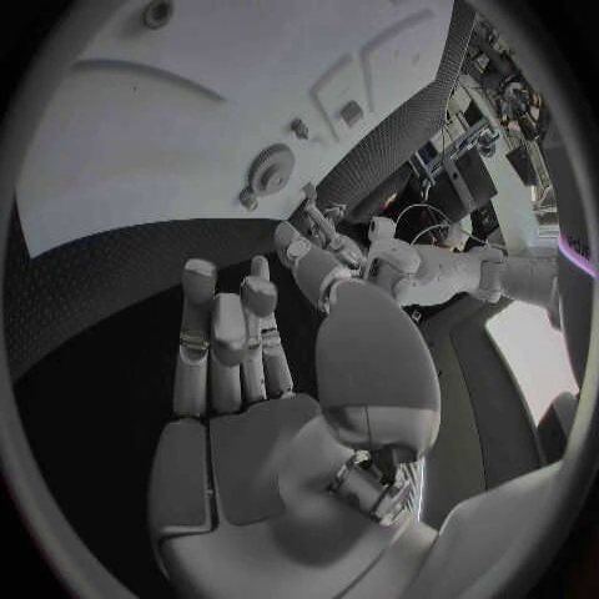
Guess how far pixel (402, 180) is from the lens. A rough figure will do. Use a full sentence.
In camera coordinates, pixel (402, 180) has a depth of 110 centimeters.
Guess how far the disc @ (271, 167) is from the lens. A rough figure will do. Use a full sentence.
In camera coordinates, the disc @ (271, 167) has a depth of 17 centimeters.
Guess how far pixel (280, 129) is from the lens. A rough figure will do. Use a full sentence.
In camera coordinates, pixel (280, 129) has a depth of 14 centimeters.
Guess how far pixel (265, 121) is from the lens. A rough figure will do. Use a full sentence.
In camera coordinates, pixel (265, 121) has a depth of 12 centimeters.
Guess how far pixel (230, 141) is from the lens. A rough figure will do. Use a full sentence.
In camera coordinates, pixel (230, 141) has a depth of 12 centimeters.
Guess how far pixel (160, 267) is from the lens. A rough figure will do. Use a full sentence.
In camera coordinates, pixel (160, 267) has a depth of 19 centimeters.
